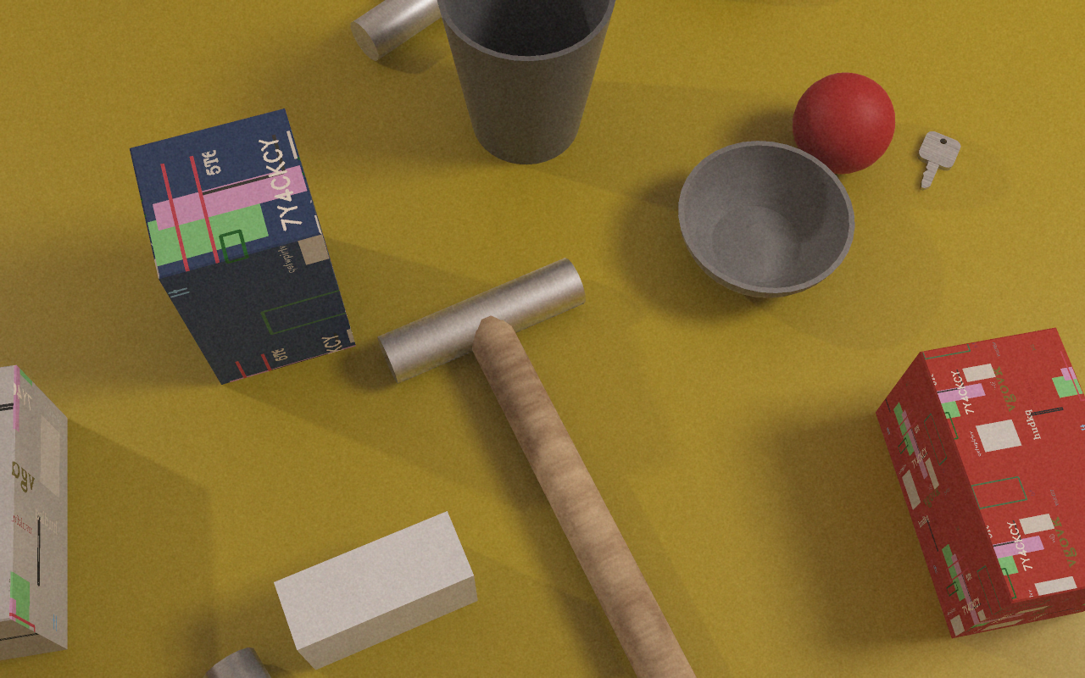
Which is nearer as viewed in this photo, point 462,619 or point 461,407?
point 462,619

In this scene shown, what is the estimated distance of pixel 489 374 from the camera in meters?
0.615

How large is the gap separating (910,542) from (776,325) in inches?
5.32

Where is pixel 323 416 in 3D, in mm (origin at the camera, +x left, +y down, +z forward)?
(115, 41, 624)

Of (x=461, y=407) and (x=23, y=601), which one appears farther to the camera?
(x=461, y=407)

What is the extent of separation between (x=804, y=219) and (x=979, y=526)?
213 mm

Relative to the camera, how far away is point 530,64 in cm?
58.8

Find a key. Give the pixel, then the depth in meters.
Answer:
(937, 155), 0.695 meters

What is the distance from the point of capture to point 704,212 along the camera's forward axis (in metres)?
0.667

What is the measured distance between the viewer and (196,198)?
0.538 meters

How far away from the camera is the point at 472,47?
58.8 cm

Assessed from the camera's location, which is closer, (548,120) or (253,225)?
(253,225)

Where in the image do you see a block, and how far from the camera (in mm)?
[377,591], 534 mm

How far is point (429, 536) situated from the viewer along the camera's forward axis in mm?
545

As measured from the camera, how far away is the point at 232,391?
62.9cm

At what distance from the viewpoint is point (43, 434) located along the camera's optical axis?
58.1 cm

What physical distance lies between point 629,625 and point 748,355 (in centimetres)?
16.7

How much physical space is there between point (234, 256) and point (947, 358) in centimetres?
33.1

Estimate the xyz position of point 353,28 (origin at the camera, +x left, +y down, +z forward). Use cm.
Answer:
(11.4, -18.7, 71.3)
